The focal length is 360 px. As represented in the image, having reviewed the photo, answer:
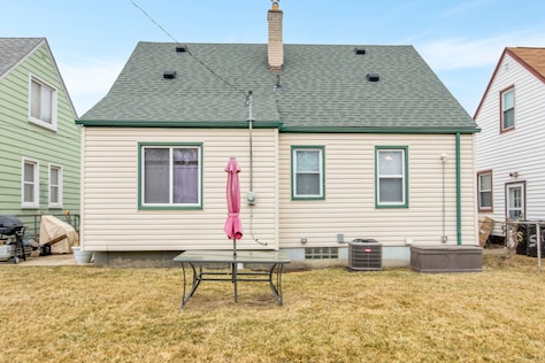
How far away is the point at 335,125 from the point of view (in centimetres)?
964

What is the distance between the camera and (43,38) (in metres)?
13.8

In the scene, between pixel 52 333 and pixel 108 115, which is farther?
pixel 108 115

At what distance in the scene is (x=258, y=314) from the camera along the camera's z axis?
5.24 meters

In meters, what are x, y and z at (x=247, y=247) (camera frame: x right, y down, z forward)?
(-0.60, 1.63, 8.86)

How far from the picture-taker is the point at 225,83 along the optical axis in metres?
11.0

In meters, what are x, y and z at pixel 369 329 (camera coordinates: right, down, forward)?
(1.25, 1.90, 4.57)

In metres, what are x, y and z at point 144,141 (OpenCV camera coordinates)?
(-3.14, -0.96, 9.07)

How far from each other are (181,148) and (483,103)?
44.0ft

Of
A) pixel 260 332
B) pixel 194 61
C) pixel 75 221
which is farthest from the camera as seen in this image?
pixel 75 221

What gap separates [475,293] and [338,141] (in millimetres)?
4895

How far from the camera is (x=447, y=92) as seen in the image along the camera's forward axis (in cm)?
1101

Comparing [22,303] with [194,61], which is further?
[194,61]

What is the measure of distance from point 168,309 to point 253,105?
5.86 meters

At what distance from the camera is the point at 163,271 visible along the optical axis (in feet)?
28.0

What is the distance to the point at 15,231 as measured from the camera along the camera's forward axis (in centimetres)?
1006

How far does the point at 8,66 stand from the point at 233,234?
10928 mm

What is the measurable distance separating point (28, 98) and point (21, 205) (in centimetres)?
368

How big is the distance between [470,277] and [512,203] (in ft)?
25.1

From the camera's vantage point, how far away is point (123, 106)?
31.2 ft

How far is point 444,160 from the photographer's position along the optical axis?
9.75m

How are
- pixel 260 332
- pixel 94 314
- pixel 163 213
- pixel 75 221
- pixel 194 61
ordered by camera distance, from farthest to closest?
pixel 75 221 → pixel 194 61 → pixel 163 213 → pixel 94 314 → pixel 260 332

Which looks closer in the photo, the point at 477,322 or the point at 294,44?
the point at 477,322
